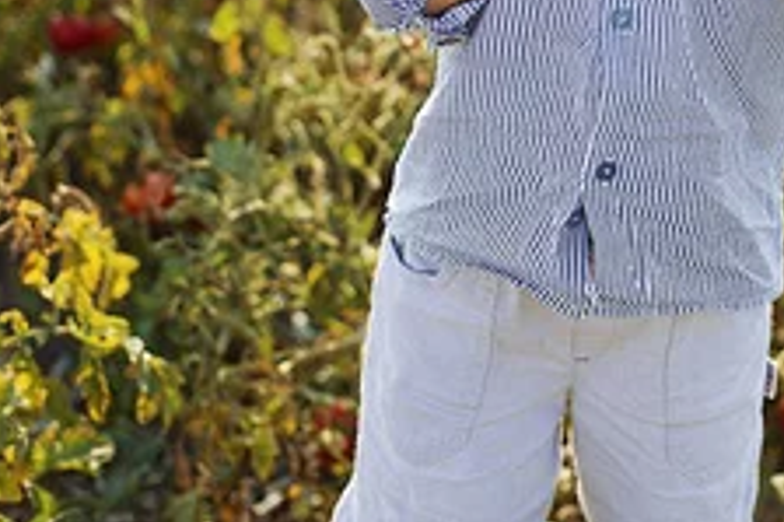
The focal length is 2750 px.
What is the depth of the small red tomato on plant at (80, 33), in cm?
328.5
